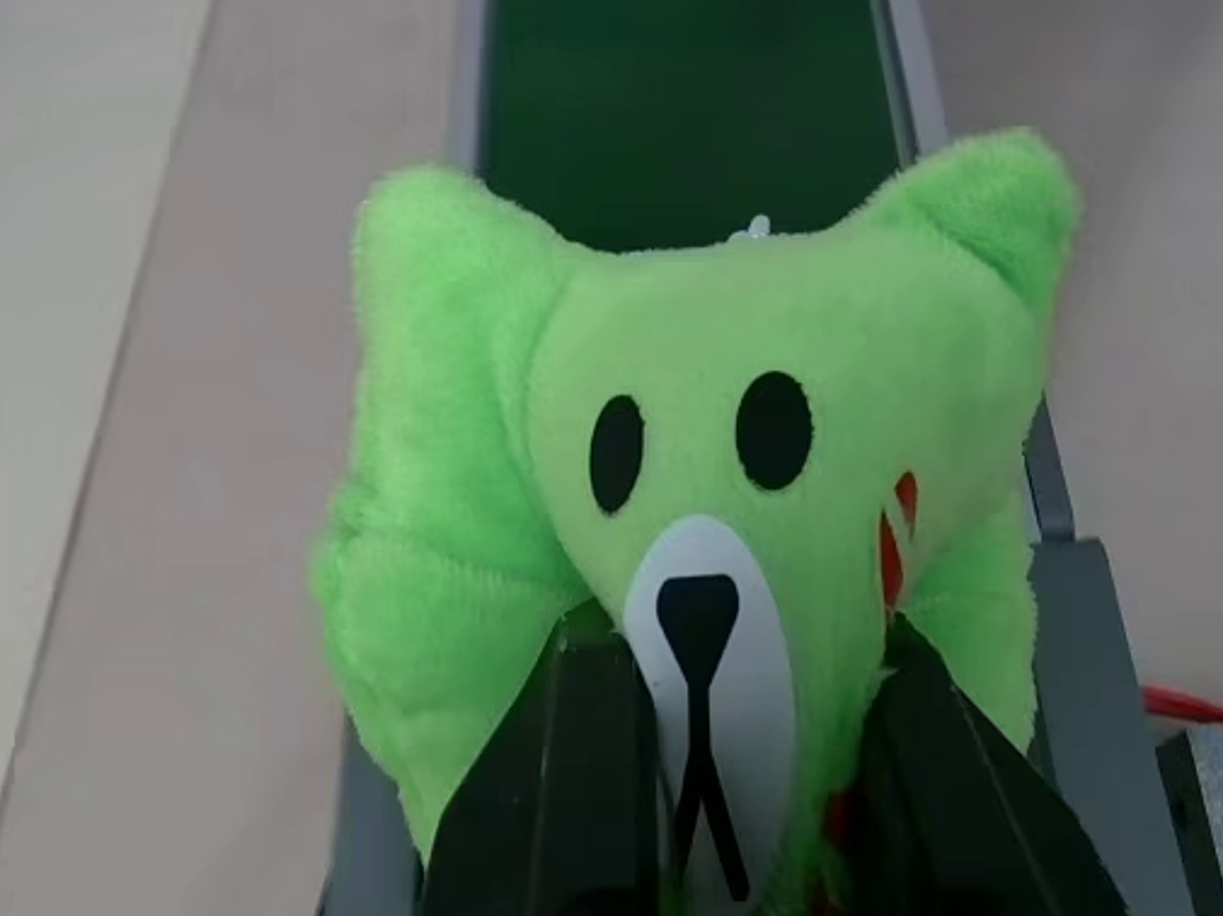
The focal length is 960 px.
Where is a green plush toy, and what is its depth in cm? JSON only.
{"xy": [749, 444], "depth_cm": 7.6}
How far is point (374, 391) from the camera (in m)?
0.108
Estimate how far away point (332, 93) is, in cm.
30.6
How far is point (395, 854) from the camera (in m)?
0.128
